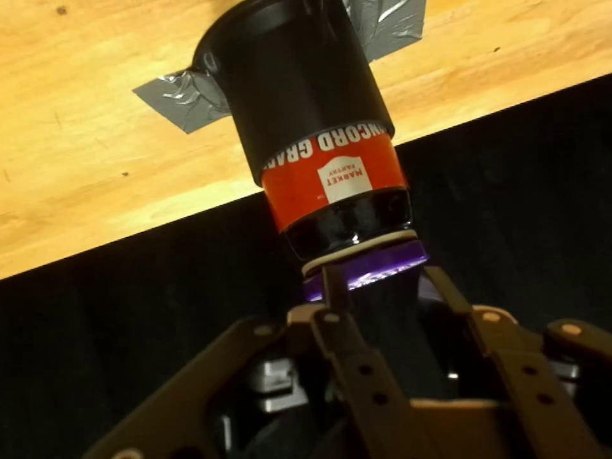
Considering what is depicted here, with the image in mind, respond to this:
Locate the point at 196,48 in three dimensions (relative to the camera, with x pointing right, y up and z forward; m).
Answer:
(-0.056, 0.091, 0.236)

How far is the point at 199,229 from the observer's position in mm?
895

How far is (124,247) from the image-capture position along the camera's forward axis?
0.89 metres

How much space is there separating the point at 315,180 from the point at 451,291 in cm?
8.4

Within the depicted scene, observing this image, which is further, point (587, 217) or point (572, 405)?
point (587, 217)

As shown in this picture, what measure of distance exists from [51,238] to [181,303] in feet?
1.49

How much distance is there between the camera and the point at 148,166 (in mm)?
346

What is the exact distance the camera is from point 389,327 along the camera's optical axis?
811 millimetres

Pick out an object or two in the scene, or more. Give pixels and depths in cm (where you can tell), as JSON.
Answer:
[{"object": "red-orange label", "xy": [337, 175], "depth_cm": 20.7}, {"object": "thin tan rubber band", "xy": [359, 248]}, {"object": "black holder", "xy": [298, 76], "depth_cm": 21.4}]

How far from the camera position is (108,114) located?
0.869 ft

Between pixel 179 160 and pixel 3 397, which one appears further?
pixel 3 397

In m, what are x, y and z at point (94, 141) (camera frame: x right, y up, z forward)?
(-0.131, 0.054, 0.288)

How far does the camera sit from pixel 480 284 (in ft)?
2.68

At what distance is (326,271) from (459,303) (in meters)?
0.04

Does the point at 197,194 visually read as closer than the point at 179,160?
No

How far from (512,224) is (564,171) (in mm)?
133

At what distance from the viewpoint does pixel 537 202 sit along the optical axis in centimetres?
84.2

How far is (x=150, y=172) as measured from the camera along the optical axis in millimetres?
356
